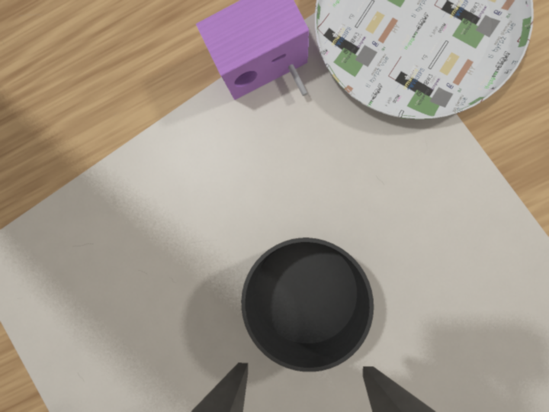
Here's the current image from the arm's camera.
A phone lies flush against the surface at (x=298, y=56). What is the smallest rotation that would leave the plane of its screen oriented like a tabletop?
About 90°.
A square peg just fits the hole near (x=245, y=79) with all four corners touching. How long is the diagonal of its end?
About 18 millimeters.
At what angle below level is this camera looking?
About 84°.
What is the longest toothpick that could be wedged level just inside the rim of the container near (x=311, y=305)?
About 78 millimeters.
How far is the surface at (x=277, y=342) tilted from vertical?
About 3°.
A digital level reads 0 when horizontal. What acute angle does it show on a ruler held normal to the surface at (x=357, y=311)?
About 4°.
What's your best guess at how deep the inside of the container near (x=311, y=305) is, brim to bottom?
About 36 millimeters.
